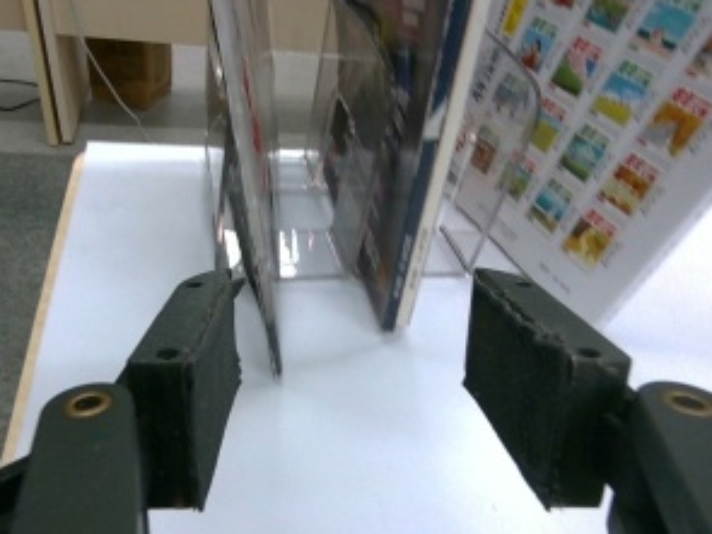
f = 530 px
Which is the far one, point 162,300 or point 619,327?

Point 619,327.

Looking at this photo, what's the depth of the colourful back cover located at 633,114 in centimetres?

29 centimeters.

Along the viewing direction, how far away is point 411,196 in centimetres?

23 centimeters.

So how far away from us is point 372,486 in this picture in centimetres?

22 centimeters.

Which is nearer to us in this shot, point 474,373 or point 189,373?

Point 189,373.

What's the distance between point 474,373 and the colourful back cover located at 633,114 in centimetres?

24 centimeters.

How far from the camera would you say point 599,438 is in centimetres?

8 centimeters.

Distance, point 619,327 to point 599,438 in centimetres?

30 centimeters.

